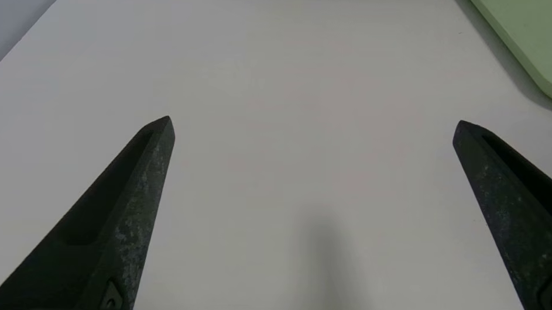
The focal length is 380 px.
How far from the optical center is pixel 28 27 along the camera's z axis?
0.375 m

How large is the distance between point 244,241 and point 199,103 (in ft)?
0.391

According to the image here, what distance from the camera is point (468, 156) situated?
4.44 inches

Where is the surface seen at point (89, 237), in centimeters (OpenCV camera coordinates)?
(-3.8, 1.7, 7.7)

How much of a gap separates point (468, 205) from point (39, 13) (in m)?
0.437

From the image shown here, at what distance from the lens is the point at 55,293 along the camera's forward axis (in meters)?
0.065

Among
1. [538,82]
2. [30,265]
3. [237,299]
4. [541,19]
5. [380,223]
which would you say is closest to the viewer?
[30,265]

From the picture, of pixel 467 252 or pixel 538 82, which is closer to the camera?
pixel 467 252

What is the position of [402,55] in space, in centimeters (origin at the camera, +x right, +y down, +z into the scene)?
(10.2, -8.0, 29.7)

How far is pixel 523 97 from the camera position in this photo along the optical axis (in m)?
0.255

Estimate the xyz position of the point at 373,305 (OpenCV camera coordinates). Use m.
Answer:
(0.044, 0.066, 0.168)

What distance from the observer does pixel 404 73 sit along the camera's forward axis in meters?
0.281

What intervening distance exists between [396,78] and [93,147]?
21.8 centimetres

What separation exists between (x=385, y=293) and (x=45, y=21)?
401 mm

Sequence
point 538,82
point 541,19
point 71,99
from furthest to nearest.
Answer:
point 541,19 > point 71,99 > point 538,82

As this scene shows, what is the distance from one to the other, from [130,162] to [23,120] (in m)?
0.227

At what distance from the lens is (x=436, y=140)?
0.233 meters

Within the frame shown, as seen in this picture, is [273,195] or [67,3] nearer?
[273,195]

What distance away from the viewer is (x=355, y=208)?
203mm

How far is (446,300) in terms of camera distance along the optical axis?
16.7cm

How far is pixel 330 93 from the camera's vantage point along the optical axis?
0.888 ft

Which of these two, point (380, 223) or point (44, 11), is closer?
point (380, 223)

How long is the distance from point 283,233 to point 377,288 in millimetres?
52
